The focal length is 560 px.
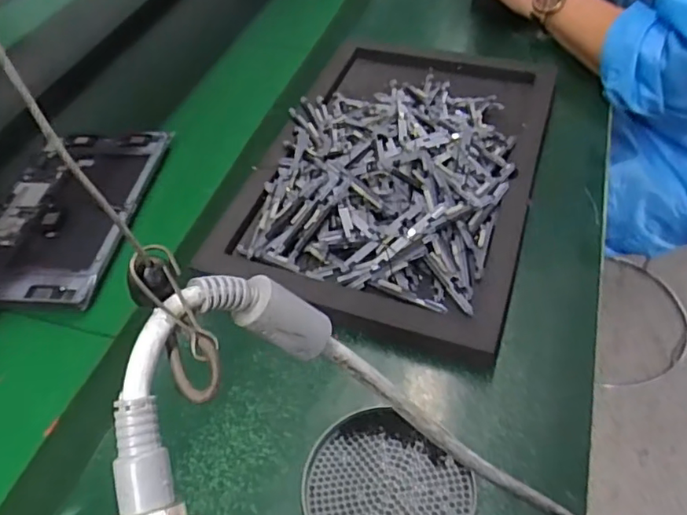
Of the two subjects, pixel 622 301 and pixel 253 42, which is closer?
pixel 253 42

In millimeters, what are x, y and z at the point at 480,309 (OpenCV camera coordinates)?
(112, 43, 462)

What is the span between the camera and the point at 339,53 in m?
0.709

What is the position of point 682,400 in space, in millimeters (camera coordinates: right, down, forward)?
(665, 281, 1108)

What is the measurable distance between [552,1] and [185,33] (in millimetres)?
572

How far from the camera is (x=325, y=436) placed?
1.353 feet

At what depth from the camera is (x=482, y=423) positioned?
0.415 metres

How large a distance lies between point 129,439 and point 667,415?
46.55 inches

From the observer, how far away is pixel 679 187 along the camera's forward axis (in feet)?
2.442

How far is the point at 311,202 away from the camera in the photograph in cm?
52.4

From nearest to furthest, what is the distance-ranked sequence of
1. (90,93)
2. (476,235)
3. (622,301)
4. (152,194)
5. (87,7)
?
(476,235)
(152,194)
(90,93)
(87,7)
(622,301)

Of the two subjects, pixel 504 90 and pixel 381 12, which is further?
pixel 381 12

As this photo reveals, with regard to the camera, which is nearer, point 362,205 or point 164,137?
point 362,205

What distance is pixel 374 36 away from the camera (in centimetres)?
78.5

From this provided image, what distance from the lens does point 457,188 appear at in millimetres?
524

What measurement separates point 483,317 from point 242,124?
1.315 ft

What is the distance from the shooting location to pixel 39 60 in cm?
92.4

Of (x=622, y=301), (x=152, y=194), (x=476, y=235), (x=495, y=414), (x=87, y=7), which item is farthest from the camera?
(x=622, y=301)

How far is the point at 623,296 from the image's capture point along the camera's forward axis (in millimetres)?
1309

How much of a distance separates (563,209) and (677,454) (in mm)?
778

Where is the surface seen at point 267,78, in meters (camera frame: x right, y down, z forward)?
(-0.102, -0.241, 0.763)

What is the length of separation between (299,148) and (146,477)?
1.458ft

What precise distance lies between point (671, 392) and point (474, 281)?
862 mm
